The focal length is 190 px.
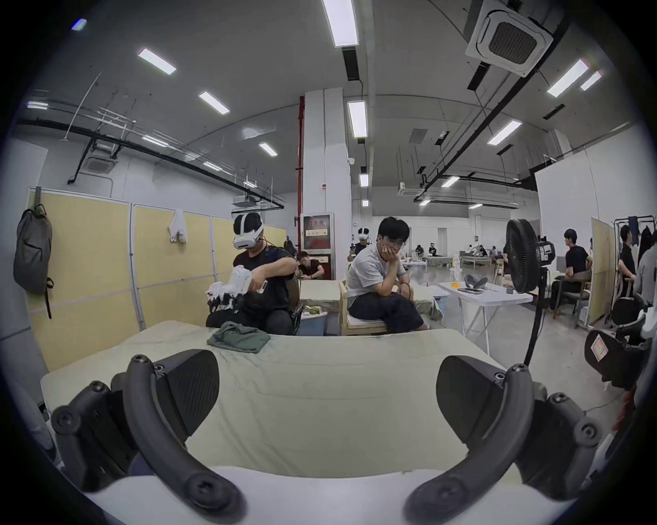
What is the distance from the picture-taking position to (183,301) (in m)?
1.491

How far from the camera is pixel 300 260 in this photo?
10.954ft

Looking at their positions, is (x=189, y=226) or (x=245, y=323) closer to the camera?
(x=245, y=323)

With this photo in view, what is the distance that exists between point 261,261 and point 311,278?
1.931 meters

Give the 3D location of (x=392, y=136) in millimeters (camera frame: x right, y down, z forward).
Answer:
(2378, -4702, 6019)

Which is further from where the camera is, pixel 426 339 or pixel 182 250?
pixel 182 250

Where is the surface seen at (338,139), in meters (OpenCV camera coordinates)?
(0.220, -2.871, 3.927)

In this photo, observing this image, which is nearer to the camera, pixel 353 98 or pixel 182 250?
pixel 182 250

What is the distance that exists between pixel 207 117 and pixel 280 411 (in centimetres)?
719.8

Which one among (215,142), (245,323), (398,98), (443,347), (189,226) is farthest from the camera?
(215,142)

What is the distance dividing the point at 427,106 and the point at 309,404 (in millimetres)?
6729

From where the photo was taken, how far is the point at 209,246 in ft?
6.200

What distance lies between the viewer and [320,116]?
12.931 ft

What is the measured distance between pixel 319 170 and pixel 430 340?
13.538ft

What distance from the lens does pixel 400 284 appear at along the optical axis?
1.349m

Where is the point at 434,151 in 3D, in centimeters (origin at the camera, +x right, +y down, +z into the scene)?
(451.9, -476.1, 666.0)

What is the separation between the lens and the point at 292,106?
435.9 cm

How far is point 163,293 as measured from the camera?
1.272m

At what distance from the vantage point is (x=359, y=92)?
151.58 inches

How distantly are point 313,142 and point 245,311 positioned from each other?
4298 millimetres

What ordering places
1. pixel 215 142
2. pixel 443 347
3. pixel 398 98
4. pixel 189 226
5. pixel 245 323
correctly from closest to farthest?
pixel 443 347
pixel 245 323
pixel 189 226
pixel 398 98
pixel 215 142

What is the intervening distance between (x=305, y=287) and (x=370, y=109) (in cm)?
422.0

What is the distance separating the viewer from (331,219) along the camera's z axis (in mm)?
3904
